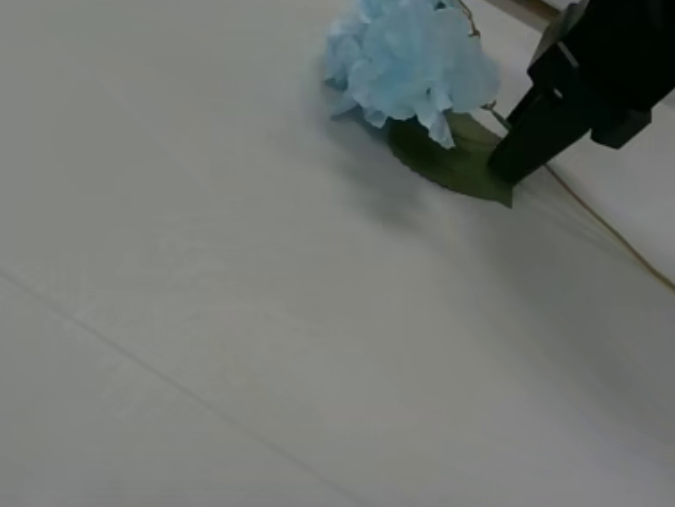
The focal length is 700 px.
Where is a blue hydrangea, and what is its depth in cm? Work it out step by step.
Position in the image: (411, 45)
Opposite edges: (364, 119), (460, 4)
Size in pixels = √((460 - 364)² + (119 - 4)²) = 150 px
True size ≈ 8.7 cm
Distance = focal length × true size / size in pixels = 700 × 8.7 / 150 = 40.6 cm
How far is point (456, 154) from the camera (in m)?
0.44
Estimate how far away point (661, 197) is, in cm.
49.2
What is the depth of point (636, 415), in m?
0.36
